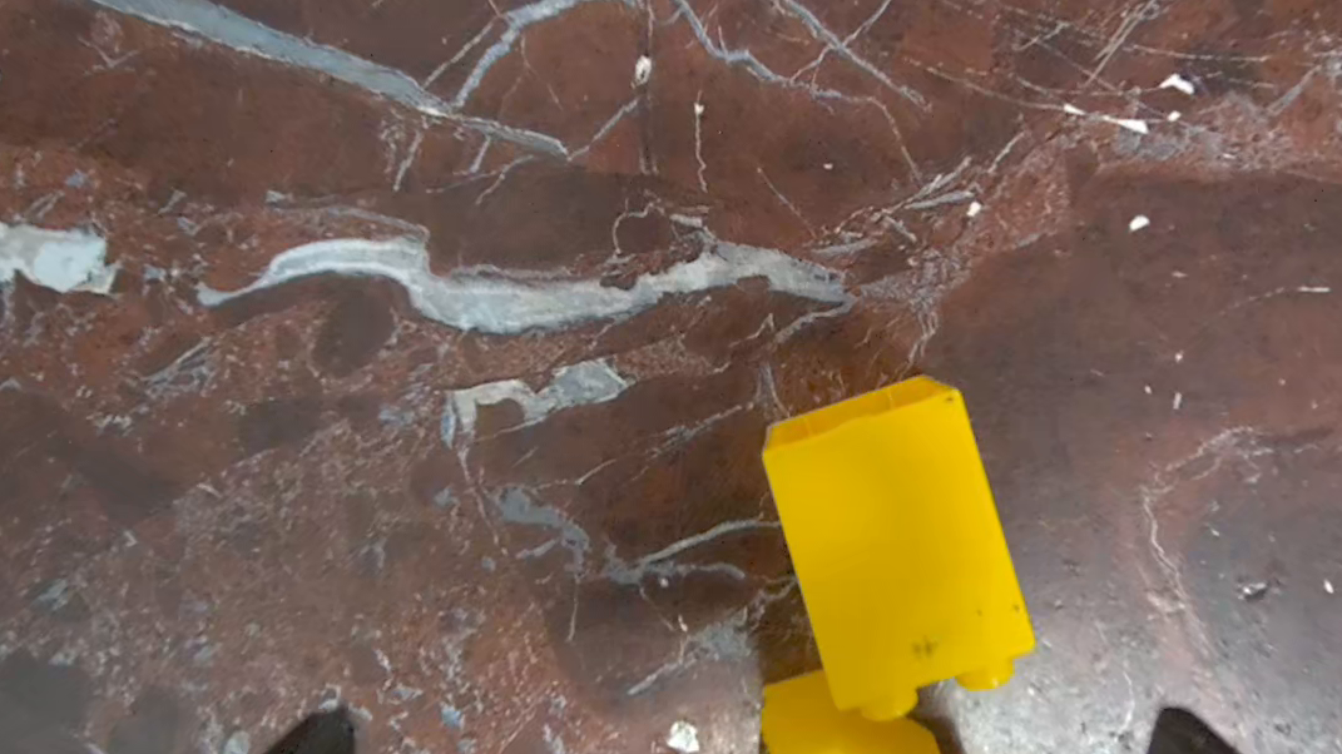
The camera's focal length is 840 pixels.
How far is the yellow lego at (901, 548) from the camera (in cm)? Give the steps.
Physical span ≈ 3.1 cm
Edges: (799, 579), (998, 519)
Apparent span = √((998 - 799)² + (579 - 519)²) = 208 px
Distance from the camera = focal length × physical span / apparent span = 840 × 3.1 / 208 = 12.5 cm
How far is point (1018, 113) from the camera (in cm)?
16.0
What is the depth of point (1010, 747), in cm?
15.7
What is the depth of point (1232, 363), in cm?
15.7
